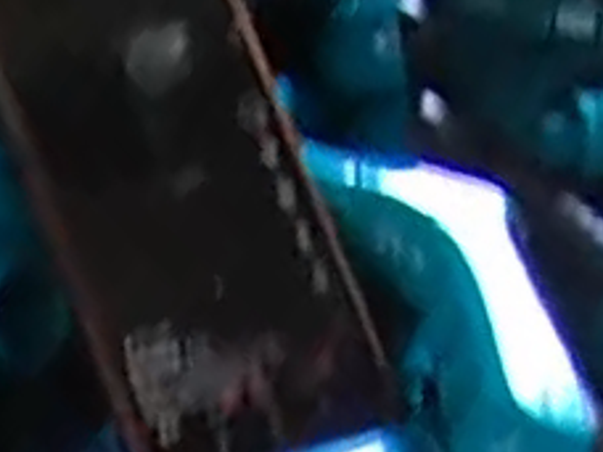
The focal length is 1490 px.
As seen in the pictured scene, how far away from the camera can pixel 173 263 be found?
39.1cm

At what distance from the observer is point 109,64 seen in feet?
1.321

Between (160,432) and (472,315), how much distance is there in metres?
0.092

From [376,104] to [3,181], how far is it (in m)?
0.158

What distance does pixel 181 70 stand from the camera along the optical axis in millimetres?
407

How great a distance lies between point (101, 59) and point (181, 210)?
4.6cm

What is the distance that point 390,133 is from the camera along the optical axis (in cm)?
50.5

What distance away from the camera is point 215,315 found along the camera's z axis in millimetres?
393

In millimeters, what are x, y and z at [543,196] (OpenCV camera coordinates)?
(76, -9, 466)

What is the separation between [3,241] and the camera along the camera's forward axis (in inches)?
15.12

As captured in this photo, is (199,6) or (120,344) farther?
(199,6)

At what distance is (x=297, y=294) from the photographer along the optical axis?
40.6 centimetres

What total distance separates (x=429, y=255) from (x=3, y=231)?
0.385ft

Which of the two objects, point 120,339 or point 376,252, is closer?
point 120,339

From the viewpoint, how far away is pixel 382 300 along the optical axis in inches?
16.60

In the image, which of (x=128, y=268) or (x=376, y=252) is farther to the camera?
(x=376, y=252)

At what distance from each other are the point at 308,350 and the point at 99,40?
0.100 m

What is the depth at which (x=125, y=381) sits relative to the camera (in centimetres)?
37.8

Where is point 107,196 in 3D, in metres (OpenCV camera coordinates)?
(-0.049, -0.007, 0.385)

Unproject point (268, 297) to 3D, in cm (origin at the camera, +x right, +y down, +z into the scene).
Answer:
(-0.9, 1.9, 40.2)

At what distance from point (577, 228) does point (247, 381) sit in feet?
0.442
